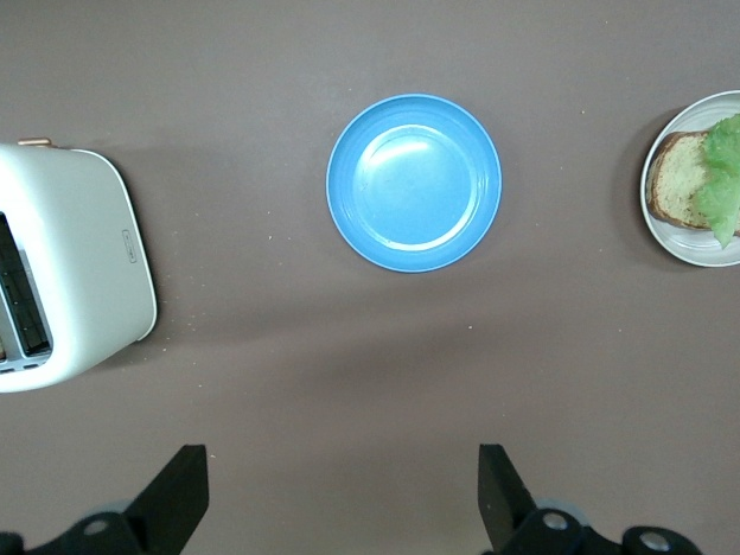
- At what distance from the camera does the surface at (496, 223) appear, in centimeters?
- ~55.5 cm
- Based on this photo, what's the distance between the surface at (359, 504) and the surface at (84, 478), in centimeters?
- ~37.3 cm
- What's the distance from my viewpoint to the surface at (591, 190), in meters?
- ~0.548 m
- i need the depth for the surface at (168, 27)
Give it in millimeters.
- ~512 mm
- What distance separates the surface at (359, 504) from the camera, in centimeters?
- ~62.5 cm
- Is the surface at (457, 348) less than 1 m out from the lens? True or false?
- True
